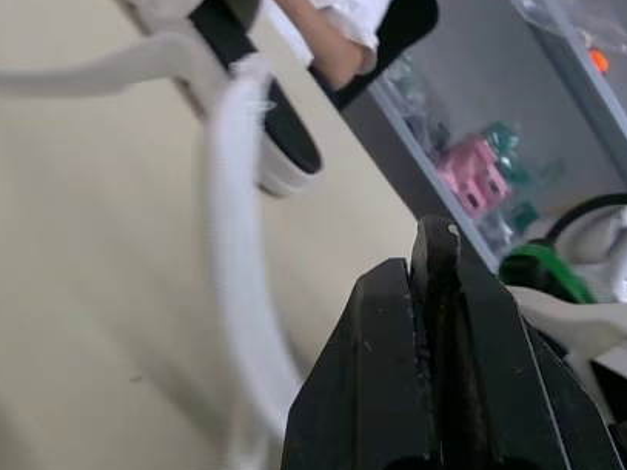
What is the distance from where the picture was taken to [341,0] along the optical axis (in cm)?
107.6

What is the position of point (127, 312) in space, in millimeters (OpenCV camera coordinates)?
(-57, 24, 192)

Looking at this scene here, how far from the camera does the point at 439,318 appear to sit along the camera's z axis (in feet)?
0.265

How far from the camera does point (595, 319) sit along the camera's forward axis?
18.0 cm

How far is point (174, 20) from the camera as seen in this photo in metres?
0.324

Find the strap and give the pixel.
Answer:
(241, 216)

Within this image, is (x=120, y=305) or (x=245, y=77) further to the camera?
(x=120, y=305)

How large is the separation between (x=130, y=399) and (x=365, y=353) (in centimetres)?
12.2

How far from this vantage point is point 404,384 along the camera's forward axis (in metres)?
0.064

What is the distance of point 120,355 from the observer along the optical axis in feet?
0.588

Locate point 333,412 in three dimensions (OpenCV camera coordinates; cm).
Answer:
(0.2, 1.9, 6.5)

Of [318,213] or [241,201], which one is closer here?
[241,201]

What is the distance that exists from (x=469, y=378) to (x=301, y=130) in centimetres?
32.9

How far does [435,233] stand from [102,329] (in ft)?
0.420

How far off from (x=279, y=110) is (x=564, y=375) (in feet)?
1.036

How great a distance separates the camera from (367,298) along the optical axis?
0.079 meters

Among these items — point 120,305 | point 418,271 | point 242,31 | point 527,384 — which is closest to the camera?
point 527,384

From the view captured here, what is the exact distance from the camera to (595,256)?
22.7 cm
